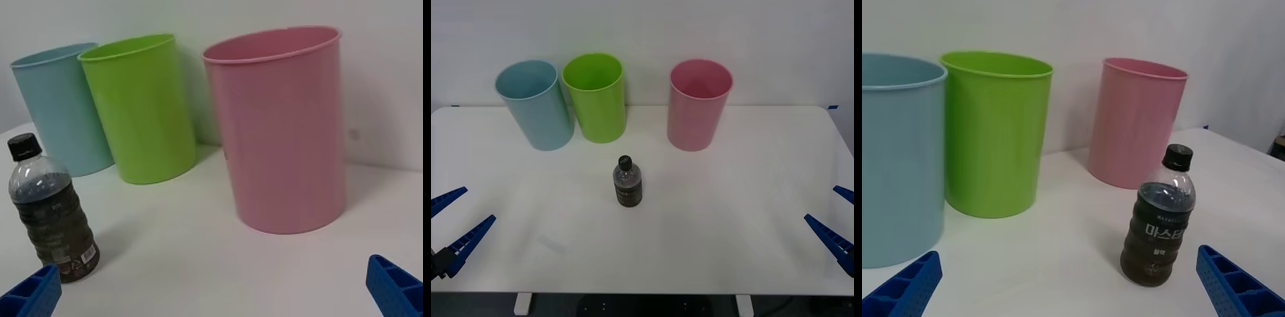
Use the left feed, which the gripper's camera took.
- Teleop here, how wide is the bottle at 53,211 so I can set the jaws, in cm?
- 6.6 centimeters.
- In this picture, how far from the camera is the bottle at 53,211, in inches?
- 18.2 inches.
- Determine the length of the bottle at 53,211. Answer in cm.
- 18.7 centimeters.
